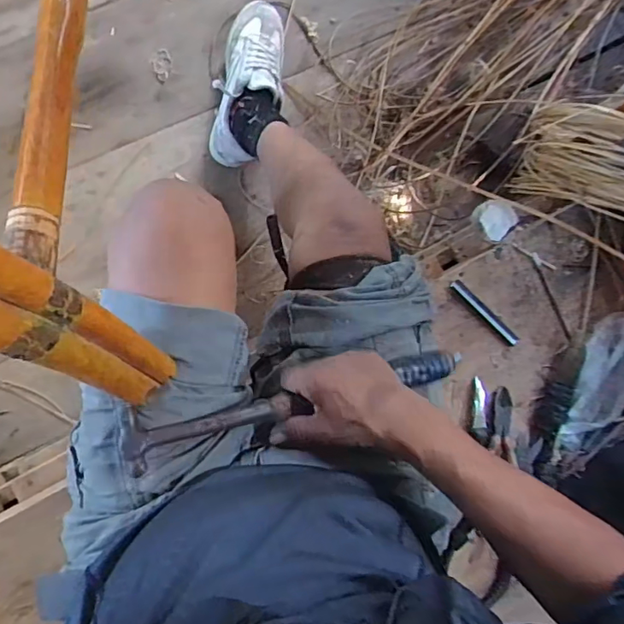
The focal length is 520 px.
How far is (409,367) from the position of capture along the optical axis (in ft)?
1.619

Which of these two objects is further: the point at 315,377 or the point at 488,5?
the point at 488,5

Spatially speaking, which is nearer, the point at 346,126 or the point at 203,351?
the point at 203,351

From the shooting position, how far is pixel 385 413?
40.9 cm

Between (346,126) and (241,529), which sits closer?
(241,529)

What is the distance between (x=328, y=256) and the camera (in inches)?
21.25

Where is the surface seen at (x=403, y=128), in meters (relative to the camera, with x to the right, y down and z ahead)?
(0.160, -0.321, 0.910)

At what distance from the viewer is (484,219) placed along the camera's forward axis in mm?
657

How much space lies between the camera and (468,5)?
3.080 feet

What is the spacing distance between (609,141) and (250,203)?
53.0 centimetres

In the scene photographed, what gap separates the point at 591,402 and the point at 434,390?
0.241 meters

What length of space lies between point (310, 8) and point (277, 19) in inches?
3.71

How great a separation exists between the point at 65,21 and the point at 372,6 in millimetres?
717

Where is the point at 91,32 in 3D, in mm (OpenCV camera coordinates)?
(-373, -472, 876)

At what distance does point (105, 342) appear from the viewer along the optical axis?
328 millimetres

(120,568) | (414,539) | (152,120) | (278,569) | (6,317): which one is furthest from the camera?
(152,120)

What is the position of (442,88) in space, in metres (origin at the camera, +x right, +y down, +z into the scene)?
(0.230, -0.394, 0.916)

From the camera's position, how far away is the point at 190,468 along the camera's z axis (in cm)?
43.1

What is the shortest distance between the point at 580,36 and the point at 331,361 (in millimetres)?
923

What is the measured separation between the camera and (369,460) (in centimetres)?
44.7

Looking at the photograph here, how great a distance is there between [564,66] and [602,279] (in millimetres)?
480

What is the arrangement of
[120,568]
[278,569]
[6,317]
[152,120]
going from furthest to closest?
[152,120] → [120,568] → [278,569] → [6,317]

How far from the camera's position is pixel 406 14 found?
2.907ft
